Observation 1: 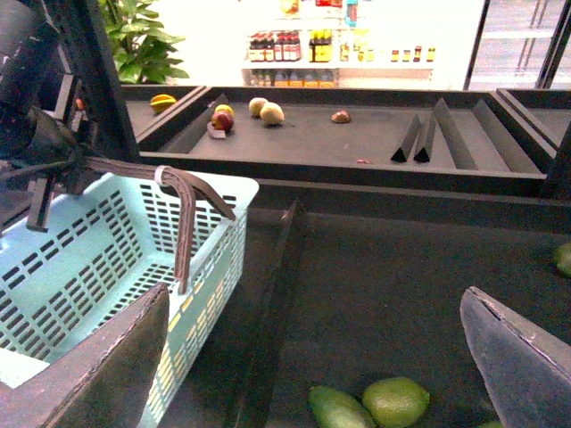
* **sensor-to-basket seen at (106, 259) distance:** 60 cm.
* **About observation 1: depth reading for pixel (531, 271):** 68 cm.
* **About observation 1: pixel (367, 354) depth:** 53 cm.
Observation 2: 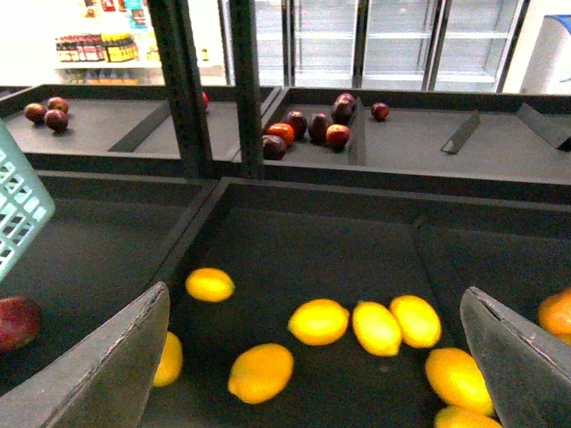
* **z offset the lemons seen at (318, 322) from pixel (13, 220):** 10 cm.
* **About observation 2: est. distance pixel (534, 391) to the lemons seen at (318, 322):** 46 cm.
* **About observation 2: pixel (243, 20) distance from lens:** 68 cm.
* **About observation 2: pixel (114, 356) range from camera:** 7 cm.
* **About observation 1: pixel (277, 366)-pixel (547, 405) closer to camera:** Pixel (547, 405).
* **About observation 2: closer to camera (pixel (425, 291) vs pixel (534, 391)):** Pixel (534, 391).
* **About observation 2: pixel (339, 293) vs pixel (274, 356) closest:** Pixel (274, 356).
